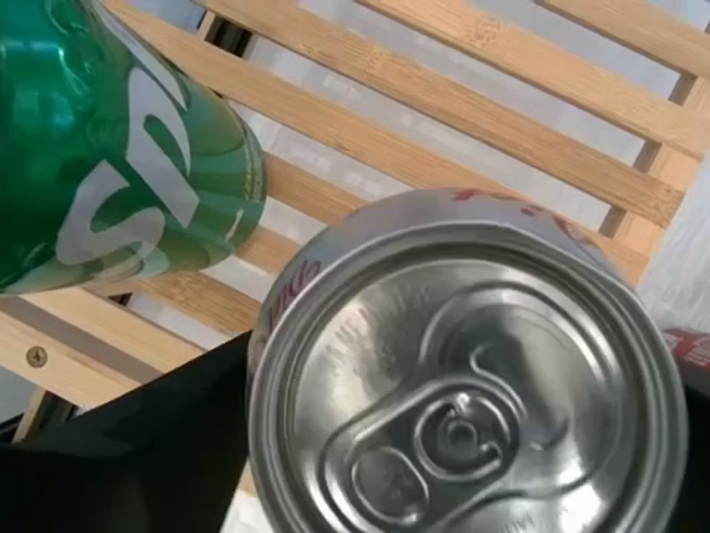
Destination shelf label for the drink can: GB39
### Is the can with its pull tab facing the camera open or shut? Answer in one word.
Shut

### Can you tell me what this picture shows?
A close-up view shows the silver top of a drink can beside a green Sprite can, with light wooden slats behind them and dark gripper parts at the edges.

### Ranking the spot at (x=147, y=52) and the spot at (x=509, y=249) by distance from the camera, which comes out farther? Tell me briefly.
Farther: the spot at (x=147, y=52)

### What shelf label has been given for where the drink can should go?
The drink can should go to the shelf labelled GB39.

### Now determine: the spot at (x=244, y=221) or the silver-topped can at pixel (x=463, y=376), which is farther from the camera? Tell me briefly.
I'd go with the spot at (x=244, y=221).

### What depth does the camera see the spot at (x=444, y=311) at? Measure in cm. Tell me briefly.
That's 7.3cm.

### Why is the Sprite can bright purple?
The Sprite can isn't purple; it's green.

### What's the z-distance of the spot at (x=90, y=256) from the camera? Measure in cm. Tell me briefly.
9.6cm from the camera.

